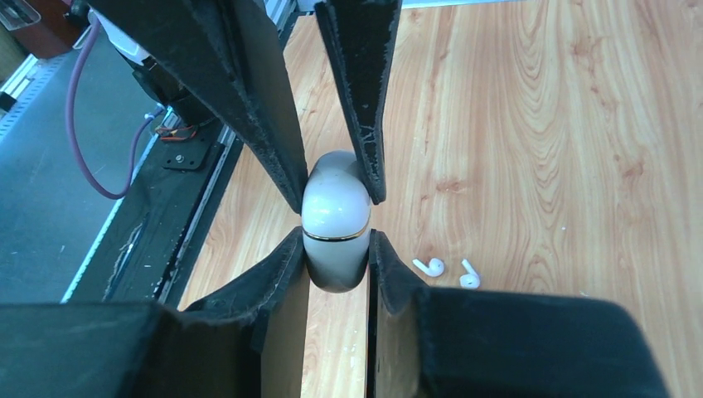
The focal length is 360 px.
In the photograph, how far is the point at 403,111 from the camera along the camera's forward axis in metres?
0.47

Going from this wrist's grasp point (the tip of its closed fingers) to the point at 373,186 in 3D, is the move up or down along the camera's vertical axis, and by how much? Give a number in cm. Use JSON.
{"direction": "up", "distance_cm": 2.2}

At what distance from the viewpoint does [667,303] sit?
0.30 meters

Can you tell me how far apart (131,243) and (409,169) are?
36.7 cm

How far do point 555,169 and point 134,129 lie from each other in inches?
23.82

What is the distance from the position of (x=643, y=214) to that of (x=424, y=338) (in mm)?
412

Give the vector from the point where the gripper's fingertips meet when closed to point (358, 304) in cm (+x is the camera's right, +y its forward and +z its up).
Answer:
(1.7, 20.9, -9.0)

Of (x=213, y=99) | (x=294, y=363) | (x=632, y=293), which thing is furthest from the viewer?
(x=632, y=293)

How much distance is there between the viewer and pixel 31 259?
488 millimetres

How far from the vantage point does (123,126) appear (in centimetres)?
58.1

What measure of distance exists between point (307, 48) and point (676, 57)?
484 millimetres

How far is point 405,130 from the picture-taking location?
45.0cm

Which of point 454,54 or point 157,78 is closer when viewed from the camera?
point 157,78

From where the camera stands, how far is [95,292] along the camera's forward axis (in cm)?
43.3

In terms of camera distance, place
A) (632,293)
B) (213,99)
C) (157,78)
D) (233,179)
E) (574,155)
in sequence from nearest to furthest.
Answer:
1. (213,99)
2. (632,293)
3. (574,155)
4. (157,78)
5. (233,179)

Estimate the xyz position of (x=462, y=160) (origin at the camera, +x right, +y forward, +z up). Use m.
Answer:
(0.132, 0.411, 0.042)

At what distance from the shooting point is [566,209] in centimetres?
35.7

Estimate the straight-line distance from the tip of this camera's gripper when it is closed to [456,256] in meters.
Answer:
0.24

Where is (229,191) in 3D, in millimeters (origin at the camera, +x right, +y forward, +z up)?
(-156, 468, 8)

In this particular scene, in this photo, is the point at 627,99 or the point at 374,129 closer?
the point at 374,129

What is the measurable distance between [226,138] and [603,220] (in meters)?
0.47

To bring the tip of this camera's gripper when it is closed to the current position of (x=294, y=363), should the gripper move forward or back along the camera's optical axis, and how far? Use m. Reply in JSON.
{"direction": "back", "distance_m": 0.043}

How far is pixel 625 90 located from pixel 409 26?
30.0cm

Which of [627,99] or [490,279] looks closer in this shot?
[490,279]

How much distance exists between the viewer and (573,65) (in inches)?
17.37

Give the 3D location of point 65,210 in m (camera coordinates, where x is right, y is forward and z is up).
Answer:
(-0.417, 0.519, -0.019)

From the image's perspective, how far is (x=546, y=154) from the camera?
15.39 inches
